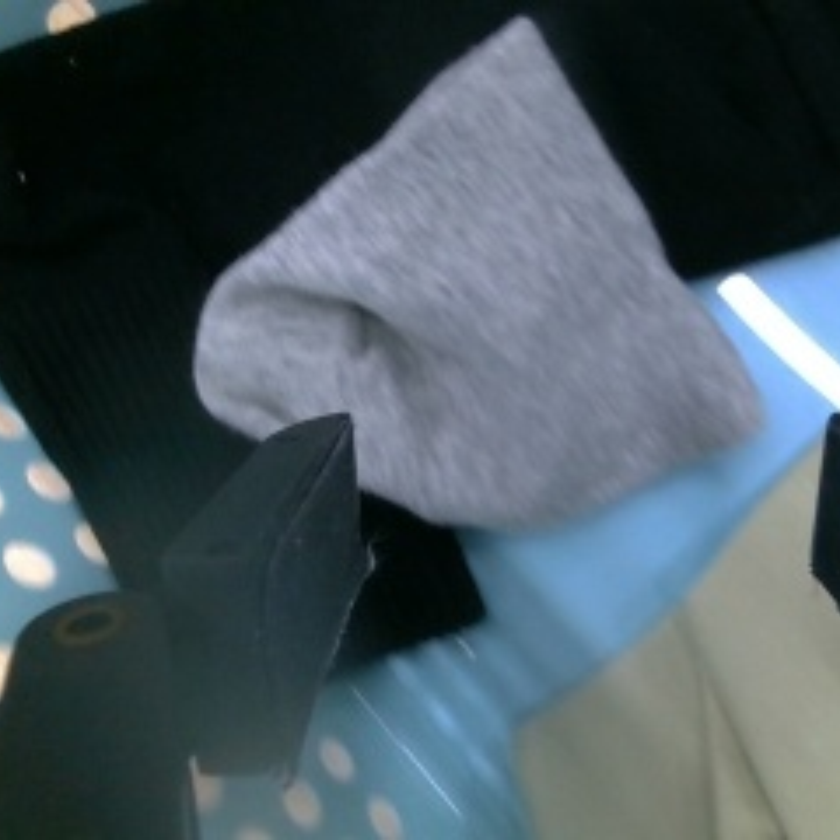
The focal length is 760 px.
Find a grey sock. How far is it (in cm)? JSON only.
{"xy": [463, 306], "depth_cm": 12.8}
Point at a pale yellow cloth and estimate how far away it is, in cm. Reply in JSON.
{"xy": [740, 733], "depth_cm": 15.1}
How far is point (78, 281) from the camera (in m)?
0.151
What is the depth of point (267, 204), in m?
0.159
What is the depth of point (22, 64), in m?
0.135
